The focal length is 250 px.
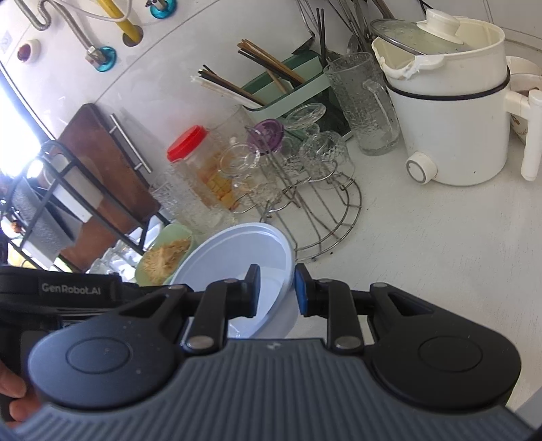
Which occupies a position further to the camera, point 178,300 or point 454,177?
point 454,177

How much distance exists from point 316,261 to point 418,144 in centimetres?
19.7

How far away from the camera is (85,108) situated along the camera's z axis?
0.38m

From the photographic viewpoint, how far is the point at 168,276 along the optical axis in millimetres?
348

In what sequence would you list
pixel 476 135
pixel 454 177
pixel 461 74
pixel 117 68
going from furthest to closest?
pixel 117 68, pixel 454 177, pixel 476 135, pixel 461 74

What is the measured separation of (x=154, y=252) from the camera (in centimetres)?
44.1

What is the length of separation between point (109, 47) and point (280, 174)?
0.43m

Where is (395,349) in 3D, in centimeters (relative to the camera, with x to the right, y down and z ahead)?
(3.0, 3.5, 5.0)

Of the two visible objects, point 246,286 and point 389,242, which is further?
point 389,242

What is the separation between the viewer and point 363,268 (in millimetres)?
272

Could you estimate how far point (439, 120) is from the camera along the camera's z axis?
0.21 meters

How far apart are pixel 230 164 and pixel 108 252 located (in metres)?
0.41

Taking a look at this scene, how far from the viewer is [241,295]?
0.09m

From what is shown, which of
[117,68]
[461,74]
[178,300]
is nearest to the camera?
[178,300]

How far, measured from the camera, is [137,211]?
48.7 centimetres

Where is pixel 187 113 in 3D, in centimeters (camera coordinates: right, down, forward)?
(-17.6, -19.2, 46.2)

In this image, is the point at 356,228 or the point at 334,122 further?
the point at 334,122

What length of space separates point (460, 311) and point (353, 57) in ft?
1.21

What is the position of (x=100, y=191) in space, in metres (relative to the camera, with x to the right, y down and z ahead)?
(-0.360, -0.035, 0.426)

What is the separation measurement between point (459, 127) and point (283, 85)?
0.30 metres

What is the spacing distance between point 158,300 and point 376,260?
0.25 metres

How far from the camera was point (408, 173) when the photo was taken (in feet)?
1.06

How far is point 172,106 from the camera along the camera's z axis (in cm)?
44.7
